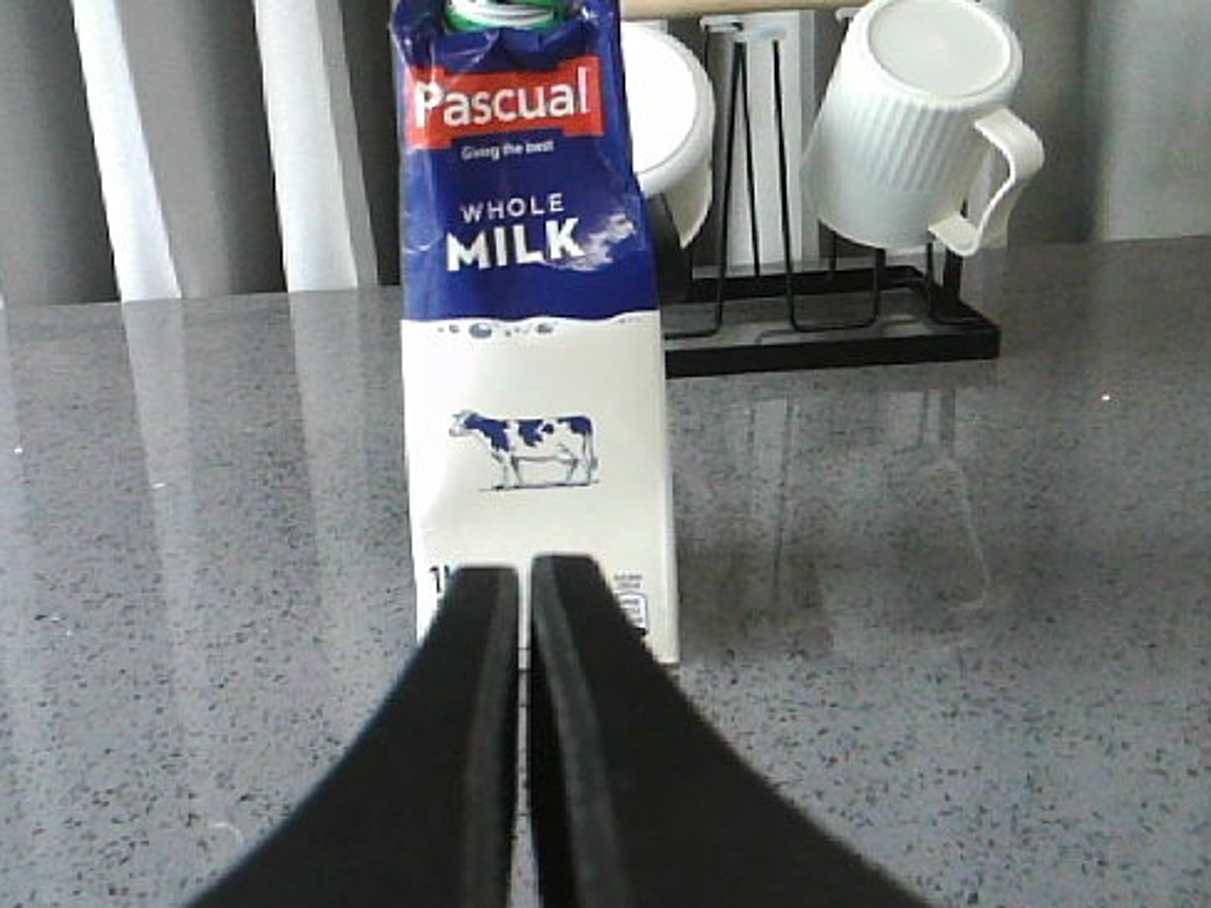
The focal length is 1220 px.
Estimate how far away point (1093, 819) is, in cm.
28.5
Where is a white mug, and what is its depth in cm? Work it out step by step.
Location: (911, 115)
Opposite edges: (894, 246), (975, 3)
Size in pixels = sqrt((975 - 894)^2 + (246 - 3)^2) = 256 px
Physical size ≈ 11.3 cm
Depth = focal length * physical size / size in pixels = 1220 * 11.3 / 256 = 53.9 cm
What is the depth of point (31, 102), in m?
0.769
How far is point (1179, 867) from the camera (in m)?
0.270
